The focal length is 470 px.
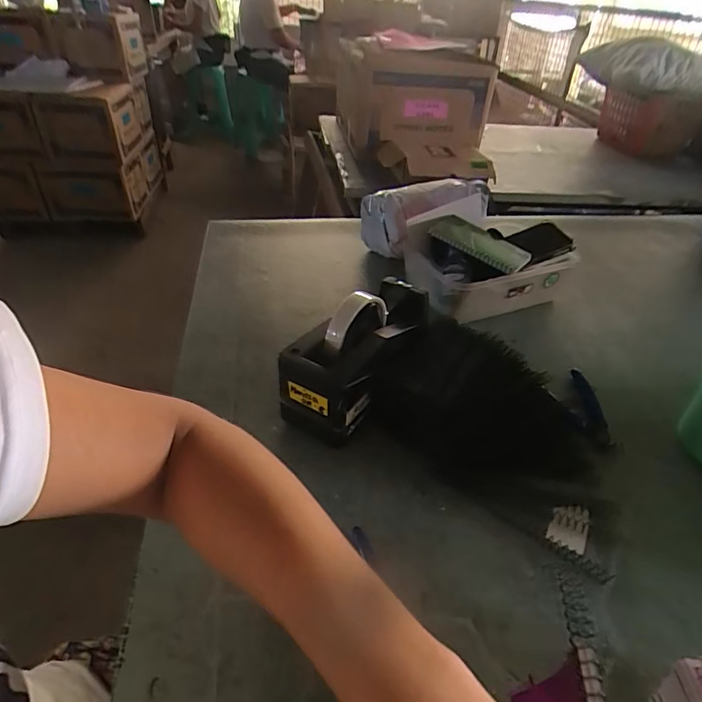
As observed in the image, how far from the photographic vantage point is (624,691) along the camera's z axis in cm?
31.7

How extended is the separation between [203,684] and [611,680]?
276mm

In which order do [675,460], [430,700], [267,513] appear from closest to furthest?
[430,700], [267,513], [675,460]

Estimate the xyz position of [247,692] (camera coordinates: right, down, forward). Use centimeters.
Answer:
(-6.7, 22.2, 30.5)

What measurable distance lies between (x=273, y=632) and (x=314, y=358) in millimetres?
222

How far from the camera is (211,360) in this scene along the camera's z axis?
0.595 m

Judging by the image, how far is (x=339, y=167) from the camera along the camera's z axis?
161.5 centimetres

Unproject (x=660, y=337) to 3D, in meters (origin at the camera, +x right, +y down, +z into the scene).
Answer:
(0.457, -0.020, 0.692)

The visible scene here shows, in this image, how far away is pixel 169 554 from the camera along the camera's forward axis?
37.5 centimetres

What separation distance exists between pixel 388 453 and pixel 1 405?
0.317 meters

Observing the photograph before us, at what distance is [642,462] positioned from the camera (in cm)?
47.8

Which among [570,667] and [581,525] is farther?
[581,525]

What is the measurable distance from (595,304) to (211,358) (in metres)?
0.565

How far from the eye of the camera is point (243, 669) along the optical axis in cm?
31.5

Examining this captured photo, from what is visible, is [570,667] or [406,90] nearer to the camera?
[570,667]

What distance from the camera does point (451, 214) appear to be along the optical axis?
72.9cm

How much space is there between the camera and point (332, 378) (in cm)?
41.9

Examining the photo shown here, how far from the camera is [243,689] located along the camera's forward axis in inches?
12.04

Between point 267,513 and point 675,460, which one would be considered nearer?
point 267,513

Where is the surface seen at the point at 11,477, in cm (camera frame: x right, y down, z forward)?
(-15.0, 5.6, 20.7)

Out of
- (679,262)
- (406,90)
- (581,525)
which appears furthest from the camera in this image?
(406,90)

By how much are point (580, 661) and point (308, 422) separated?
0.285 metres

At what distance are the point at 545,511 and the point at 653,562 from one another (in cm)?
9.2
